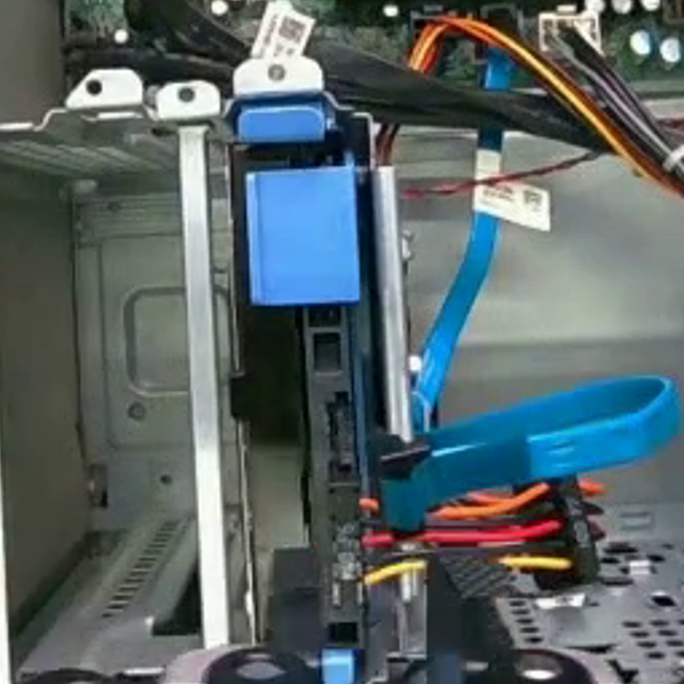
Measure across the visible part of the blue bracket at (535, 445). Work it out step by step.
Actual span ≈ 6.2 cm
Endpoints: (381, 493), (678, 401)
Span in pixels = √((678 − 381)² + (493 − 401)²) = 311 px
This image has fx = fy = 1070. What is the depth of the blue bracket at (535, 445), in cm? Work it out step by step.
Distance = focal length × actual span ÷ span in pixels = 1070 × 6.2 ÷ 311 = 21.3 cm
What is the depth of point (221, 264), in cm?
21.4
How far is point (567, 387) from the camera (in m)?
0.358
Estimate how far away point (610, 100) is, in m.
0.295
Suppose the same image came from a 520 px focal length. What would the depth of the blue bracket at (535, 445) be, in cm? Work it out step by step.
Distance = focal length × actual span ÷ span in pixels = 520 × 6.2 ÷ 311 = 10.4 cm
